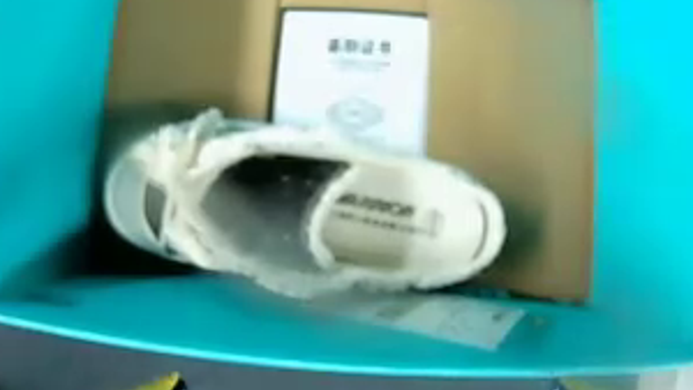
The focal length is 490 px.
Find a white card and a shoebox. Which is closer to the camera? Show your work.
White card: at (352, 75), depth ≈ 34.5 cm
Shoebox: at (650, 132), depth ≈ 27.4 cm
Compare the depths: 27.4 < 34.5
Answer: shoebox
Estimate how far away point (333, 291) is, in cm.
27.1
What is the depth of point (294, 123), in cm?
34.6
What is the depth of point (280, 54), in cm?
34.4
